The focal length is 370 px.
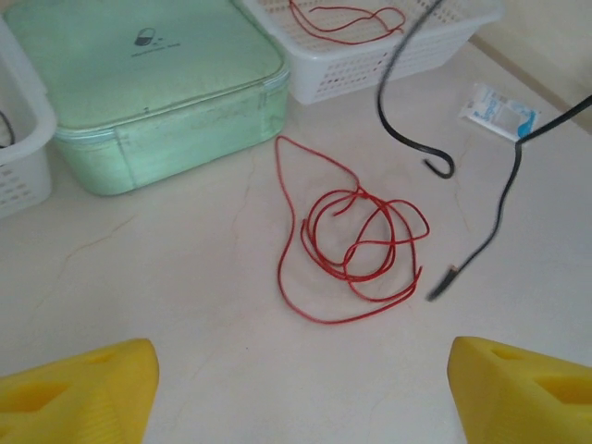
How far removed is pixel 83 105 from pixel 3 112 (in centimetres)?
15.9

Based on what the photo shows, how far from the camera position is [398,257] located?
391mm

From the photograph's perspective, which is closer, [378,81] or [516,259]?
[516,259]

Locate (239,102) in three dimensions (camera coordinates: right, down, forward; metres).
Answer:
(-0.059, -0.123, 0.375)

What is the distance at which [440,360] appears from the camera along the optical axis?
1.110 feet

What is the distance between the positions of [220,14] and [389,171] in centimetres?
27.8

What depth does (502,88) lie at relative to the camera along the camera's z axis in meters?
0.58

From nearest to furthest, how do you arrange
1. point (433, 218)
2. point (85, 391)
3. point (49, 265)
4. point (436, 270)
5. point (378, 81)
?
point (85, 391) → point (49, 265) → point (436, 270) → point (433, 218) → point (378, 81)

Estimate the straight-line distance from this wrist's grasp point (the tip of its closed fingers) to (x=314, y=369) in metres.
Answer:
0.25

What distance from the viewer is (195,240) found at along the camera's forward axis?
370 millimetres

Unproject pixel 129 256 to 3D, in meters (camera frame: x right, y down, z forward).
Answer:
(-0.162, 0.034, 0.351)

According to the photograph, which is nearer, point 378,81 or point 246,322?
point 246,322

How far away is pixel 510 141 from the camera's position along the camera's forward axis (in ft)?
1.69

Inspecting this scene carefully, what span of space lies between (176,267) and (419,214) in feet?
0.90

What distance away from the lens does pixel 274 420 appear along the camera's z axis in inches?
11.58

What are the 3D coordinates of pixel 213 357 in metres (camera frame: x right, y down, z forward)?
(-0.072, 0.118, 0.313)

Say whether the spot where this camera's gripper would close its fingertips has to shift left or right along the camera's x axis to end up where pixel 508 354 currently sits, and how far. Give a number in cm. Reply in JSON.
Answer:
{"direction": "right", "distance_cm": 4.5}

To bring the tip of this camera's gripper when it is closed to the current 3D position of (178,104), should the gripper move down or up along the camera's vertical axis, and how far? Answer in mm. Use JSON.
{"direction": "up", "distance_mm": 146}

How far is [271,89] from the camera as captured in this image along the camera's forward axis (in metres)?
0.39

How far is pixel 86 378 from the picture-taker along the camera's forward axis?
0.233 ft

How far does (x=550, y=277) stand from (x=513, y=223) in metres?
0.07

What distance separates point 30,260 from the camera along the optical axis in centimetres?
33.6

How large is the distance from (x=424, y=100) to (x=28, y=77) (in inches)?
18.95

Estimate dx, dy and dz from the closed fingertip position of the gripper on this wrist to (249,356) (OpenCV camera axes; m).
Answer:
(-0.043, 0.083, 0.224)

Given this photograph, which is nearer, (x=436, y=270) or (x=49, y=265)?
(x=49, y=265)

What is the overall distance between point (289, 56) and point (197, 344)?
0.31 metres

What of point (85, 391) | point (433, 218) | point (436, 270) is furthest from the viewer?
point (433, 218)
